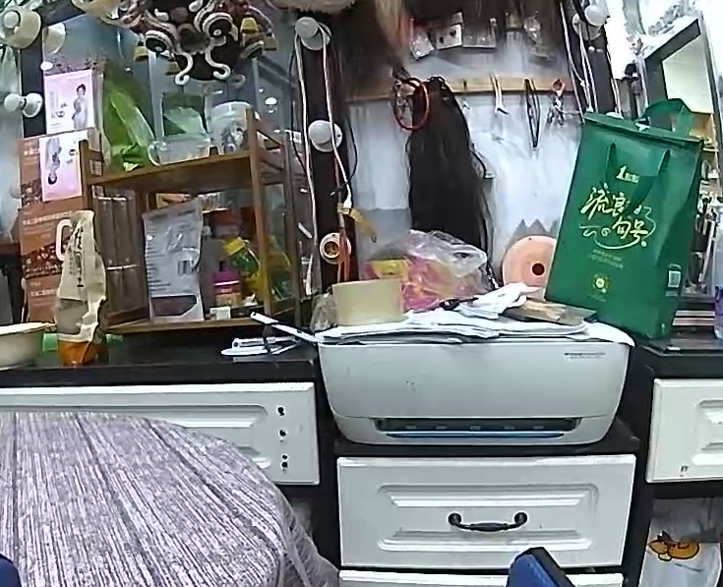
Input: Please tell me the depth of pixel column 692, row 419 as seen from the camera. Answer in centimetres.
Output: 75.1
Input: Tell me the distance between the camera and pixel column 663, row 121. Answer in centimetres.
Output: 85.9
Input: Compared with pixel column 518, row 412, is pixel column 123, row 229 farther from the camera?
Output: yep
